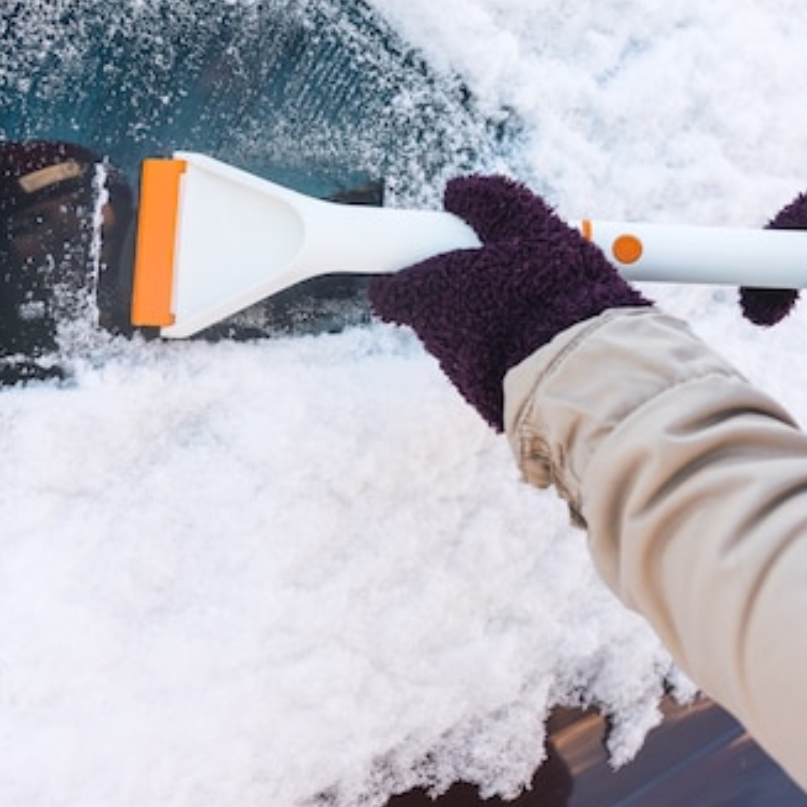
**Question:** Estimate the distance from the camera to the orange scraper edge at (156, 243). [cm] Digits only.
**Answer:** 86.8

**Question:** Estimate the distance from the camera to the purple knit glove at (499, 287). [cm] Digits only.
**Answer:** 79.6

**Question:** How wide should I open the fingers to get around the purple knit glove at (499, 287)? [cm] Digits only.
**Answer:** 10.3

